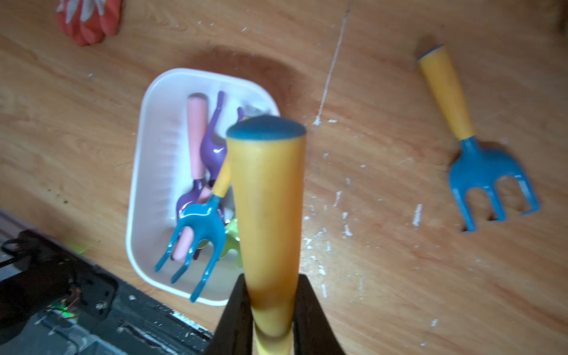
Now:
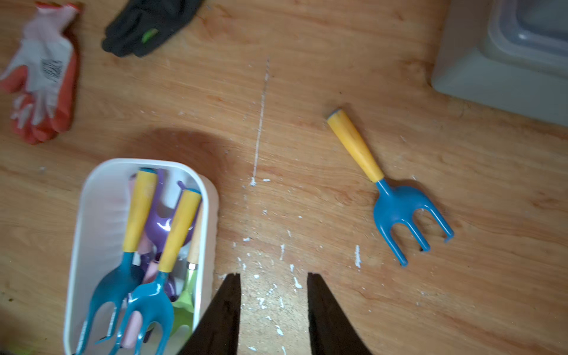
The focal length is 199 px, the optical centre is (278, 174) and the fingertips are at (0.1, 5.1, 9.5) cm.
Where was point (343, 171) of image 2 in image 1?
[422, 123]
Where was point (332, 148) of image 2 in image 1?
[414, 95]
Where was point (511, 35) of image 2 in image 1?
out of view
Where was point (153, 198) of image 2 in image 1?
[207, 124]
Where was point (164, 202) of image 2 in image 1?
[216, 130]
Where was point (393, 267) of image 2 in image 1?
[453, 232]
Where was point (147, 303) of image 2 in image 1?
[198, 222]
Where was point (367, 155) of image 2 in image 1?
[461, 107]
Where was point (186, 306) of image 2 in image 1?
[234, 234]
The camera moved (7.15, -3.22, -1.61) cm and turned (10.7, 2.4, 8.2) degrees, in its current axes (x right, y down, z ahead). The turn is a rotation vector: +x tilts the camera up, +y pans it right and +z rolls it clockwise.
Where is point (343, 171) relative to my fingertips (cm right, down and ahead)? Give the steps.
Match in image 1: (422, 123)
Lens distortion: small
Without the rotation = (422, 123) rotated by (-10.7, -2.4, -8.2) degrees = (399, 144)
Parallax in x = 399 − 343 = 56 px
Pixels from centre = 399 − 278 = 121 px
Depth = (focal length × move right − pixels from centre × move ahead) / parallax = (199 × 7.15 − 121 × (-1.61)) / 56 = (1422.85 − (-194.81)) / 56 = 1617.66 / 56 = 28.9 cm
Right of the camera = (x − centre x) × depth / focal length = (343 − 278) × 28.9 / 199 = 9.4 cm
Down from the camera = (y − centre y) × depth / focal length = (171 − 174) × 28.9 / 199 = -0.4 cm
Offset = (right, down, depth) − fingertips = (9.4, -0.4, 28.9) − (0.1, 5.1, 9.5) = (9.3, -5.5, 19.4) cm
Between the fingers? no
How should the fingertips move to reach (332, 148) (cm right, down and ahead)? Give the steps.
Match in image 1: (414, 95)
Lens distortion: small
Without the rotation = (414, 95) rotated by (-10.7, -2.4, -8.2) degrees = (386, 121)
Parallax in x = 386 − 332 = 54 px
Pixels from centre = 386 − 278 = 108 px
Depth = (focal length × move right − pixels from centre × move ahead) / parallax = (199 × 7.15 − 108 × (-1.61)) / 54 = (1422.85 − (-173.88)) / 54 = 1596.73 / 54 = 29.6 cm
Right of the camera ≈ 8.0 cm
Down from the camera ≈ -3.5 cm
Offset = (right, down, depth) − fingertips = (8.0, -3.5, 29.6) − (0.1, 5.1, 9.5) = (7.9, -8.6, 20.1) cm
Between the fingers? no
